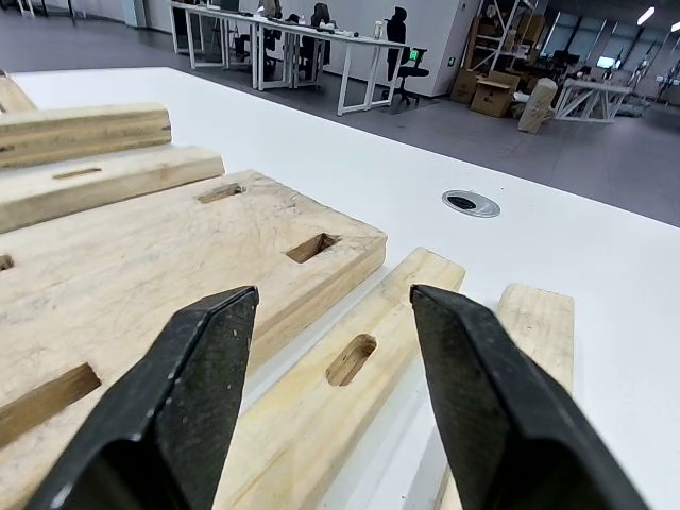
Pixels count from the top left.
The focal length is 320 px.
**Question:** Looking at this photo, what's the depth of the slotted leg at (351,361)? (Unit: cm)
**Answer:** From where the picture was taken, the slotted leg at (351,361) is about 14.5 centimeters away.

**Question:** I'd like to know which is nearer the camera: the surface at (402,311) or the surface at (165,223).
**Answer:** Between the surface at (402,311) and the surface at (165,223), the lens is nearest to the surface at (402,311).

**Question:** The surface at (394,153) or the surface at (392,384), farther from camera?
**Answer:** Between the surface at (392,384) and the surface at (394,153), the one that lies farther from the camera is the surface at (394,153).

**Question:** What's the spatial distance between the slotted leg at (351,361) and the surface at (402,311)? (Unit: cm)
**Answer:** Going straight from the slotted leg at (351,361) to the surface at (402,311) covers 3.9 centimeters.

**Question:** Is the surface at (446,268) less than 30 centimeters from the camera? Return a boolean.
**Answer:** true

